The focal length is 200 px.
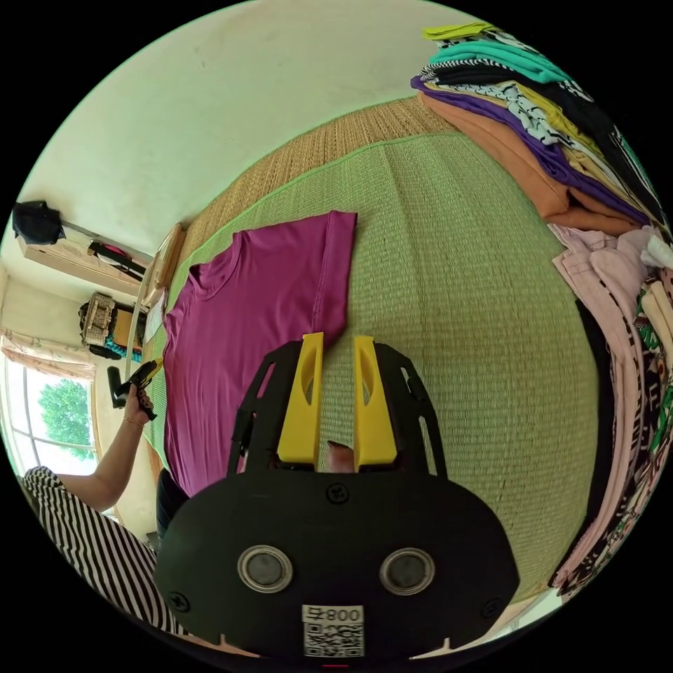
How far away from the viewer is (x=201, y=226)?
2.044 ft

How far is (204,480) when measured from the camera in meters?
0.327

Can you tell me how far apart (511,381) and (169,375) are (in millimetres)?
813

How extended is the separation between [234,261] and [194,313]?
0.210m

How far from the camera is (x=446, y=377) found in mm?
178

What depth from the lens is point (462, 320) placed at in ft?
0.589

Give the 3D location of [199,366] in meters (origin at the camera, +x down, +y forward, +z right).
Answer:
(0.059, 0.394, -0.332)

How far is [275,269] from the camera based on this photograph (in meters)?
0.317

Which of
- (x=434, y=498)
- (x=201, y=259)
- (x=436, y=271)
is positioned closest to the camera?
(x=434, y=498)

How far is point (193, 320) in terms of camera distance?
0.456 m

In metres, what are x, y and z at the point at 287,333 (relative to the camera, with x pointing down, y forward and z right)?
(-0.013, 0.276, -0.075)

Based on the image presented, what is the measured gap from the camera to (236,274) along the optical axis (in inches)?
14.98

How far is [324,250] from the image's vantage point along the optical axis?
0.267 meters

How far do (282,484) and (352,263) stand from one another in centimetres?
25.3

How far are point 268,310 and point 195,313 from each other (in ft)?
1.057

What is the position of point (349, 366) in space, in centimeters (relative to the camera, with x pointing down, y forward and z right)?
(2.8, 23.0, 1.1)

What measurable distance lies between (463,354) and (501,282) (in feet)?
0.300

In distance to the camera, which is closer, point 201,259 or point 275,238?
point 275,238

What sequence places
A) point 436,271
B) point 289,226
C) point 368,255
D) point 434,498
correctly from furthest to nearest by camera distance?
point 289,226
point 368,255
point 436,271
point 434,498

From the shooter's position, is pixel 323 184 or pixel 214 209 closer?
pixel 323 184

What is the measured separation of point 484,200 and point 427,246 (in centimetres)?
11.7

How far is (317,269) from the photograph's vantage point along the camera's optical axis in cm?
27.2

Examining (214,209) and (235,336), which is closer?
(235,336)
